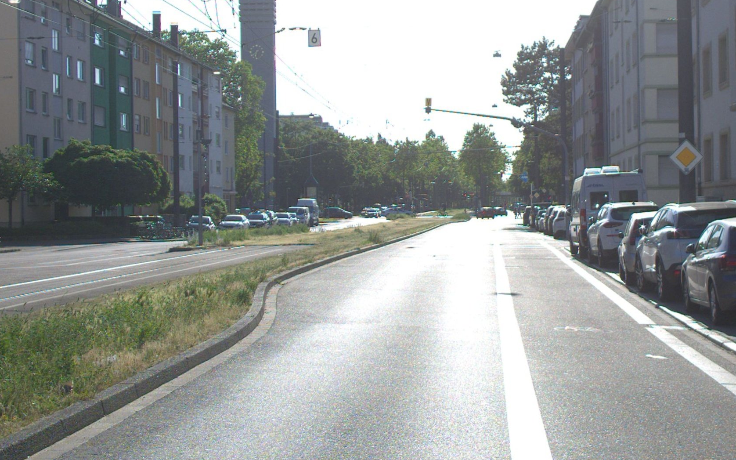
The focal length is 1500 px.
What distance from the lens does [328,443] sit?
9.72 m

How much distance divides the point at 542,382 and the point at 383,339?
14.1 feet

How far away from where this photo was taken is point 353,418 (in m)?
10.9

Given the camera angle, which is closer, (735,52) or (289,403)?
(289,403)

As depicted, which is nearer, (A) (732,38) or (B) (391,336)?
(B) (391,336)

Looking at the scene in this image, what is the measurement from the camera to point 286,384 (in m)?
12.9

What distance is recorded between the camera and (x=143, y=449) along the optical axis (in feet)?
30.7

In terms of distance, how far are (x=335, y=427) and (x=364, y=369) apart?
3782 millimetres

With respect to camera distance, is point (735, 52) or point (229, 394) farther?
point (735, 52)

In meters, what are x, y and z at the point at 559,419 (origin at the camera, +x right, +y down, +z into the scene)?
(1.42, 1.40, 11.18)

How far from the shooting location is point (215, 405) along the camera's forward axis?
1152cm

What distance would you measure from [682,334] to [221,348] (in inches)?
296

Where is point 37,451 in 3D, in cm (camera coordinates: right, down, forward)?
(-193, 129, 884)

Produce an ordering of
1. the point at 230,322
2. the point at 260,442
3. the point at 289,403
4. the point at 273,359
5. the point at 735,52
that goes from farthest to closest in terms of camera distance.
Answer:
the point at 735,52, the point at 230,322, the point at 273,359, the point at 289,403, the point at 260,442

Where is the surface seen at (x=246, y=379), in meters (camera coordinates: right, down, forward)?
(-1.07, 1.30, 13.27)

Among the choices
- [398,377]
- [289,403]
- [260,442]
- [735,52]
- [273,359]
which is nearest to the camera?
[260,442]

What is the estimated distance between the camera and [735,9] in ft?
156

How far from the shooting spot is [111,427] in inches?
410

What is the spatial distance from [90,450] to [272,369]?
16.2ft

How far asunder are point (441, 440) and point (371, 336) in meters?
7.61

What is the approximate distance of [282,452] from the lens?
370 inches

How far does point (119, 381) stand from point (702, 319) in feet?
40.3

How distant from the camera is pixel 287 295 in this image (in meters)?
25.1
